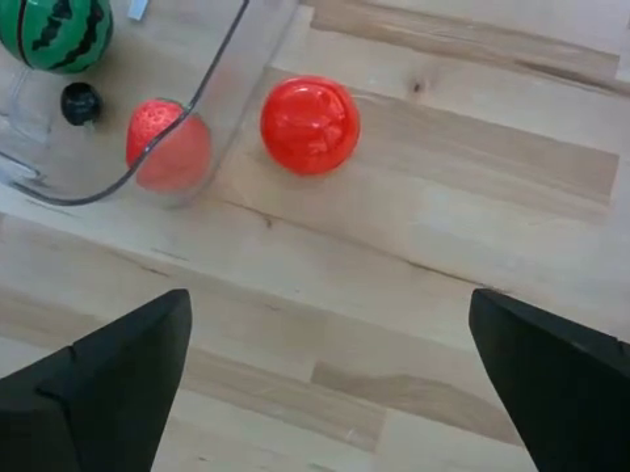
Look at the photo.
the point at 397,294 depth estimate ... 9.9 inches.
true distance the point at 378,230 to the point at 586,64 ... 6.2 inches.
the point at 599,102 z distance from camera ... 10.0 inches.
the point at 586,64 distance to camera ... 10.1 inches.
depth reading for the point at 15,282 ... 10.3 inches.
